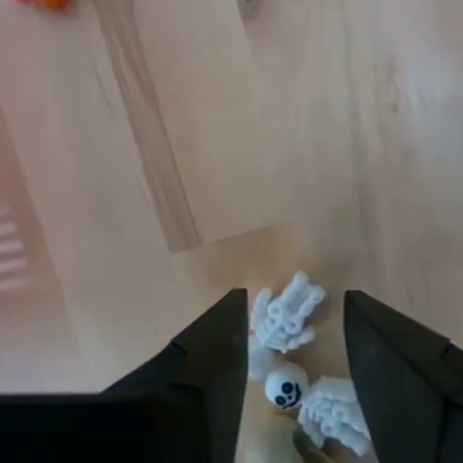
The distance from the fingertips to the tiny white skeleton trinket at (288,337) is 1.8 centimetres.
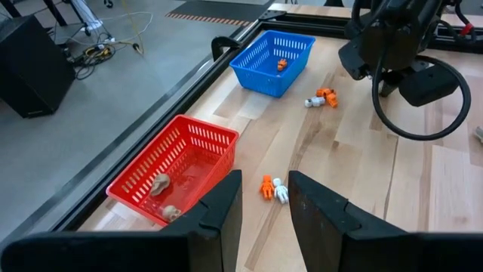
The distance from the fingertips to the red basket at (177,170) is 29.4 centimetres.
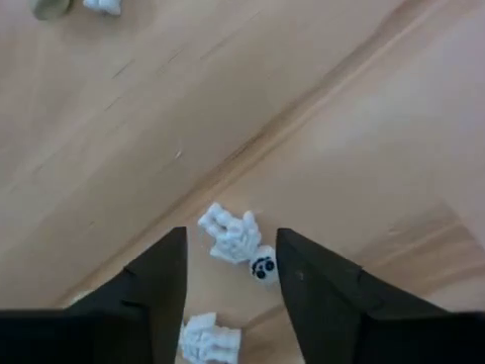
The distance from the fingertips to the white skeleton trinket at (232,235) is 1.7 centimetres.
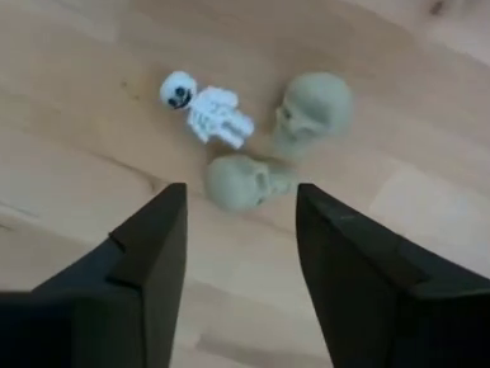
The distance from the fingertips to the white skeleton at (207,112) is 4.4 centimetres.
